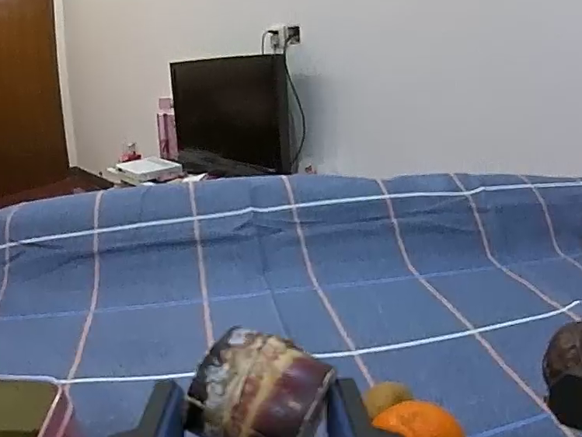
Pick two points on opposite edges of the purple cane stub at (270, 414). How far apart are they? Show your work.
True size ~ 3.2 cm
Edges: (194, 377), (314, 435)
Apparent size = sqrt((314 - 194)**2 + (435 - 377)**2) = 133 px
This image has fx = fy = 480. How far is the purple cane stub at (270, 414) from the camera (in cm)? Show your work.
Distance from the camera = focal length * true size / apparent size = 480 * 3.2 / 133 = 11.5 cm
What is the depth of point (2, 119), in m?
3.63
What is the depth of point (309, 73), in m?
1.61
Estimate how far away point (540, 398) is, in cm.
23.2
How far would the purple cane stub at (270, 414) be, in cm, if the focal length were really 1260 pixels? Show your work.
Distance from the camera = focal length * true size / apparent size = 1260 * 3.2 / 133 = 30.3 cm
